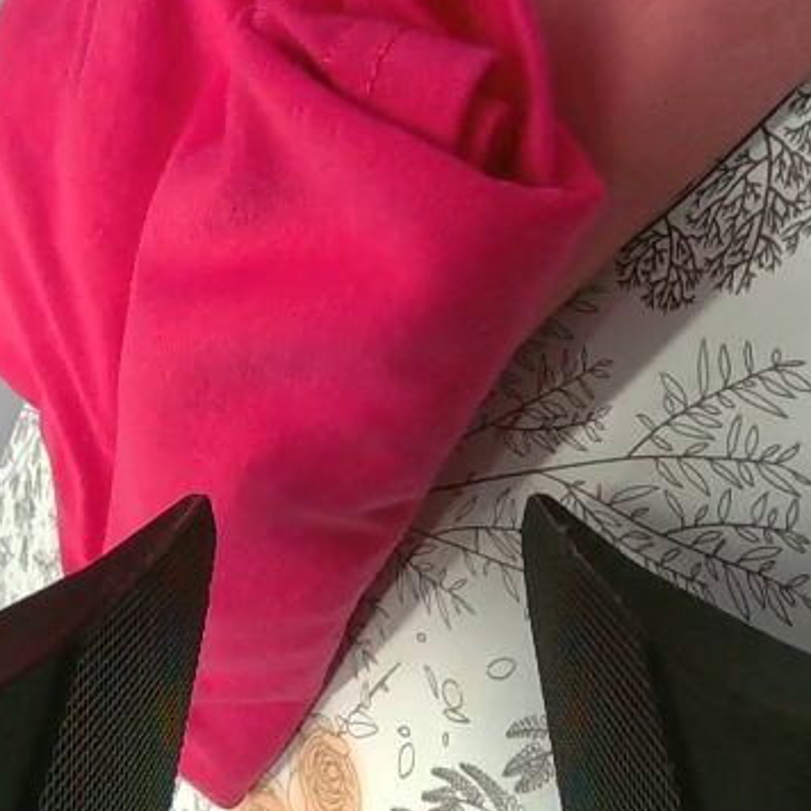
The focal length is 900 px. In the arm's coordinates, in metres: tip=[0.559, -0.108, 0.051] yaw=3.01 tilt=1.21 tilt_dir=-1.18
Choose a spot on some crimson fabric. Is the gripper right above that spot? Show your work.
Crimson fabric: at (272, 194)
Spot straight below the gripper: (376, 514)
Offset right in the image ≈ 0.012 m (measured parallel to the ground, though from here the point appears left of the landing spot)
Offset up in the image ≈ 0.046 m
Image right, in the arm's axes = (cos(yaw), sin(yaw)) = (cos(3.01), sin(3.01)) = (-0.991, 0.131)
Image up, in the arm's axes = (-sin(yaw), cos(yaw)) = (-0.131, -0.991)
Move = offset right · image right + offset up · image up = 0.012 · (-0.991, 0.131) + 0.046 · (-0.131, -0.991) = (-0.018, -0.044) m
Goal = tip + move = (0.559, -0.108) + (-0.018, -0.044) = (0.541, -0.152) m
Length of the move = √((-0.018)² + (-0.044)²) = 0.048 m
Lined up (within 0.02 m)? 0.048 ≥ 0.02, so no
